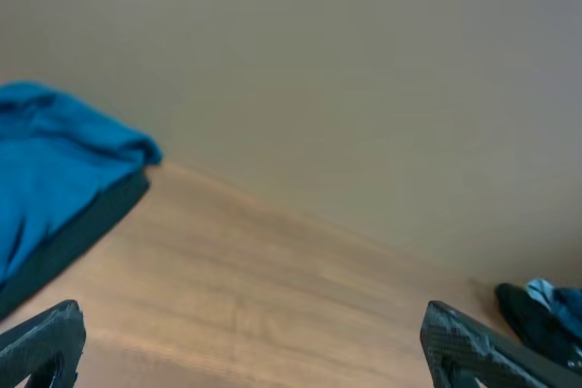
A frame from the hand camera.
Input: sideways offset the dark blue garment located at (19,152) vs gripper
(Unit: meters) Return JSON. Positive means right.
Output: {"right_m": -0.284}
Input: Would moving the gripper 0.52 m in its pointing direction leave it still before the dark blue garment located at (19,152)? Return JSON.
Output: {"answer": false}
